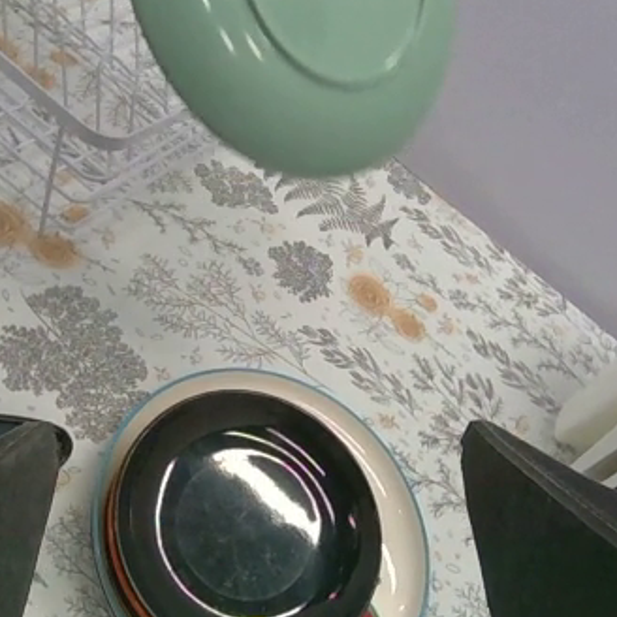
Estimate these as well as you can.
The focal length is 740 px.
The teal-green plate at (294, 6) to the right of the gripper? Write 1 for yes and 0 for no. 1
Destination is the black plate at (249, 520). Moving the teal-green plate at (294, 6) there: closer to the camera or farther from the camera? Farther.
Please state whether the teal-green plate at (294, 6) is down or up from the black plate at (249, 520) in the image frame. Up.
